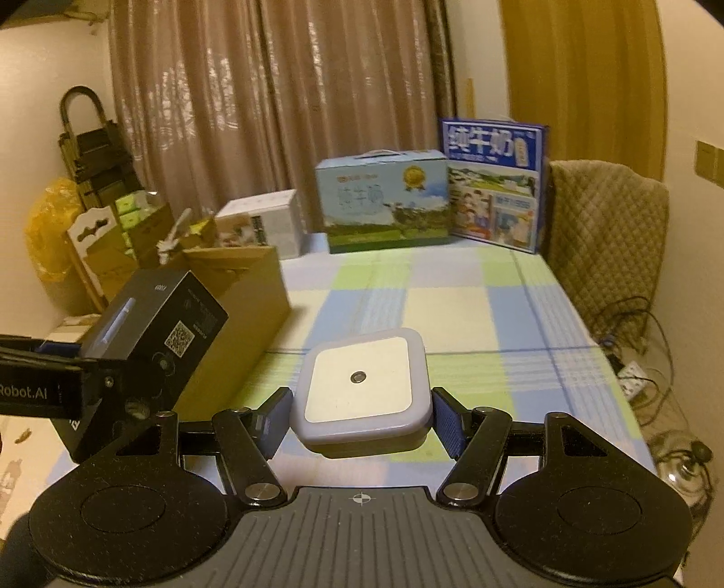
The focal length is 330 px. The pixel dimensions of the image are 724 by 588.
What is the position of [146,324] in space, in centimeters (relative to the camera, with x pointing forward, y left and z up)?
(15.3, 11.2, -0.6)

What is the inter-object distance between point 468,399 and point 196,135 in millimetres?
1830

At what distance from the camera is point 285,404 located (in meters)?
0.124

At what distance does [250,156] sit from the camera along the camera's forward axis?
1.565 m

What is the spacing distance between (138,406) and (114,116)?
2.320 m

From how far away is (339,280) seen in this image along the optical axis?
668 millimetres

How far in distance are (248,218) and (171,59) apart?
1.480 metres

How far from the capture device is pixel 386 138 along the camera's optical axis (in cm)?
144.6

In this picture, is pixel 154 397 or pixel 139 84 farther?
pixel 139 84

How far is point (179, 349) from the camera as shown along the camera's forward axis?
0.540ft

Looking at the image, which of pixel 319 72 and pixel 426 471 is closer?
pixel 426 471

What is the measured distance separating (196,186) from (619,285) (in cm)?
198.8

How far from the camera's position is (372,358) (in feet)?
0.471

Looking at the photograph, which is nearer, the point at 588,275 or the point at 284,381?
the point at 284,381

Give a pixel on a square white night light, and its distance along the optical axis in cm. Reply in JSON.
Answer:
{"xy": [363, 389], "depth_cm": 13.0}

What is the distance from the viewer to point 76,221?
1103 millimetres

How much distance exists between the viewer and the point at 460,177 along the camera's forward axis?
0.687 metres

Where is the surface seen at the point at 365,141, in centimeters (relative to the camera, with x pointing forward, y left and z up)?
(150.2, -2.5, 83.1)

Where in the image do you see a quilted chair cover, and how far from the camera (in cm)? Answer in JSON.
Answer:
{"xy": [605, 235], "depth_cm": 68.9}
